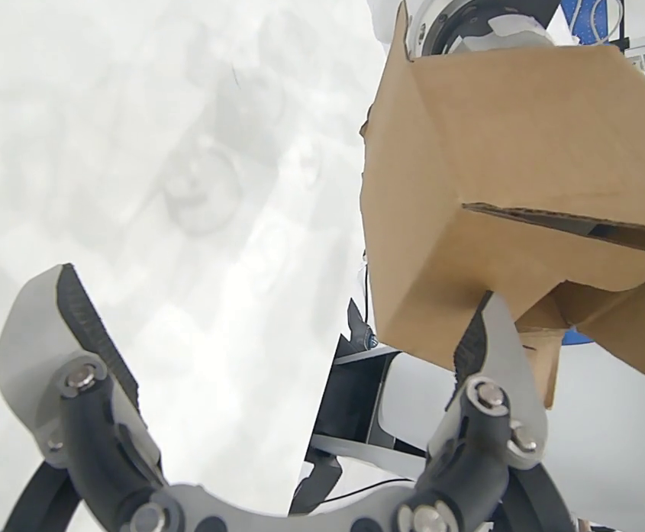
I'd like the distance from the camera to the spot at pixel (517, 49). (in centimeters)
Answer:
about 13.2 centimetres
How far away does the carton at (512, 174) sit from the point where this was shot? (in centimeters)
Answer:
about 10.0 centimetres
depth of the spot at pixel (73, 307)
(in centimeters)
Answer:
about 9.0 centimetres
Is the spot at pixel (74, 381) farther from the camera than the spot at pixel (595, 299), or is it the other way around?
Answer:
the spot at pixel (595, 299)
What's the distance from my viewpoint to the spot at pixel (522, 514)? (in centimeters)
Answer:
about 7.4 centimetres
what is distance of the spot at pixel (347, 111) to the camera
(in centimeters)
Answer:
about 50.5 centimetres
What depth would a depth sensor at the camera report for the spot at pixel (449, 159)? (in centimeters)
Answer:
about 10.4 centimetres
